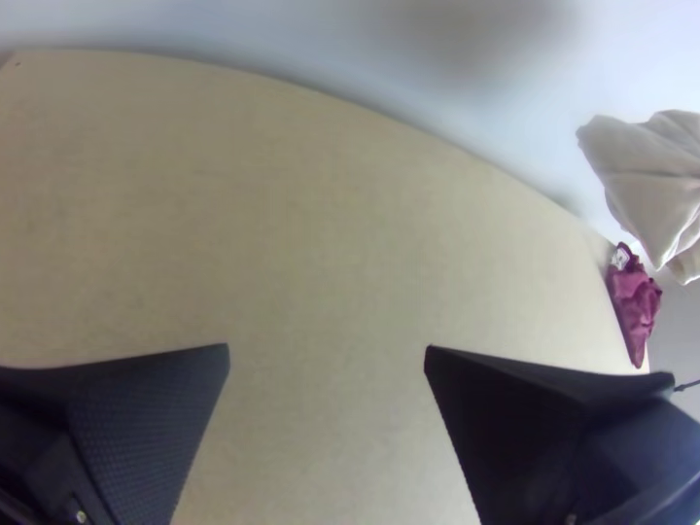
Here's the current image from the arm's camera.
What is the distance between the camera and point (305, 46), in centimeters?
36.4 centimeters
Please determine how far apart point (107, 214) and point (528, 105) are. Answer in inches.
22.4 inches
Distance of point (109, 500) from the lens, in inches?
1.5 inches
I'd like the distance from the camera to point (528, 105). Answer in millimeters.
444 millimeters
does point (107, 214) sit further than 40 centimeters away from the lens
no
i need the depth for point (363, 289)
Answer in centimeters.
25.0 centimeters
